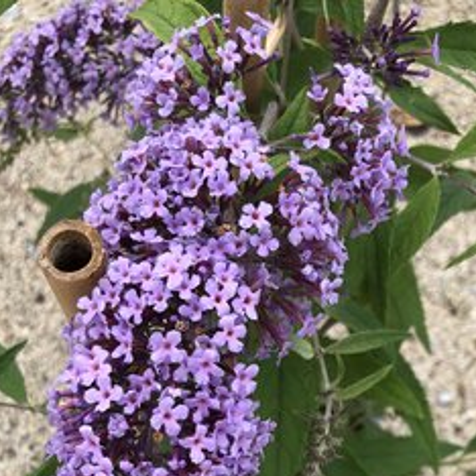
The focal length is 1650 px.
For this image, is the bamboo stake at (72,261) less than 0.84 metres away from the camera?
yes
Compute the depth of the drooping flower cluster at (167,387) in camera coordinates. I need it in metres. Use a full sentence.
Seen from the camera, the drooping flower cluster at (167,387) lies at a depth of 0.482 metres.
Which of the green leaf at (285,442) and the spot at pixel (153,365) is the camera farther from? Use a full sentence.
Between the green leaf at (285,442) and the spot at pixel (153,365), the greater distance from the camera belongs to the green leaf at (285,442).
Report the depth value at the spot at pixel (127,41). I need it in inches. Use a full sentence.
The spot at pixel (127,41) appears at a camera distance of 24.2 inches.
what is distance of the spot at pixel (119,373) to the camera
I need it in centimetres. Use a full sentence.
The spot at pixel (119,373) has a depth from the camera of 48.7 centimetres.
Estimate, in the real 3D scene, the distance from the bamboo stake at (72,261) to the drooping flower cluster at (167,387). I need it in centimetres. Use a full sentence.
Measured point to point, the bamboo stake at (72,261) and the drooping flower cluster at (167,387) are 5.4 centimetres apart.
